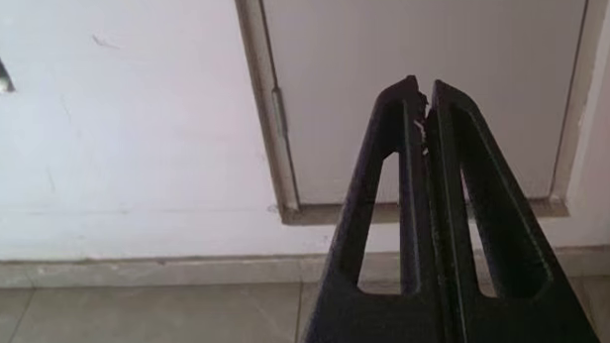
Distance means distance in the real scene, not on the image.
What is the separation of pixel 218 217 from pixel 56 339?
43.7cm

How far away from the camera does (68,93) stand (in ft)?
3.67

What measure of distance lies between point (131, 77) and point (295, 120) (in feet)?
0.94

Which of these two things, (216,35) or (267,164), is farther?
(267,164)

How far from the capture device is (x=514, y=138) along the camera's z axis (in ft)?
3.75

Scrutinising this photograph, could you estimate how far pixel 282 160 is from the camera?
1226 millimetres

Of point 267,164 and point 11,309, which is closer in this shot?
point 267,164

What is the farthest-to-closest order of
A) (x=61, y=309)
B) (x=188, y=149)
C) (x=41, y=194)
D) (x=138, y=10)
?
(x=61, y=309)
(x=41, y=194)
(x=188, y=149)
(x=138, y=10)

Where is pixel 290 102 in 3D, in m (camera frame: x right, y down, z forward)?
(-0.021, -0.123, 1.126)

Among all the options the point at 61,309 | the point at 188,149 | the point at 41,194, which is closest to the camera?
the point at 188,149

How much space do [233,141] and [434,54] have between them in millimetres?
388

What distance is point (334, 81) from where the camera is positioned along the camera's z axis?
108.6 centimetres

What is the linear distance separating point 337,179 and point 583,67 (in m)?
0.50

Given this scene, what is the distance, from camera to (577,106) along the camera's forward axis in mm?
1072

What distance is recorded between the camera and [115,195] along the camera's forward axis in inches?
51.02

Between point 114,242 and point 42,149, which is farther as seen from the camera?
point 114,242

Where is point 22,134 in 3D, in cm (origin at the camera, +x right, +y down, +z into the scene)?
(-50.0, -7.0, 120.1)

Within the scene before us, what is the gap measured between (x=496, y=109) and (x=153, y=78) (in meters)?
0.58

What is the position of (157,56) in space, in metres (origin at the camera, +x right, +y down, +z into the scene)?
(-0.231, -0.187, 1.045)

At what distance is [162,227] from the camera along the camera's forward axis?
135.4cm

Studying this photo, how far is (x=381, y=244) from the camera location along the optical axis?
4.395 ft

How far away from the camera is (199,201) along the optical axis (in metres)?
1.28

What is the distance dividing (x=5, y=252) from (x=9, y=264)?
3.6cm
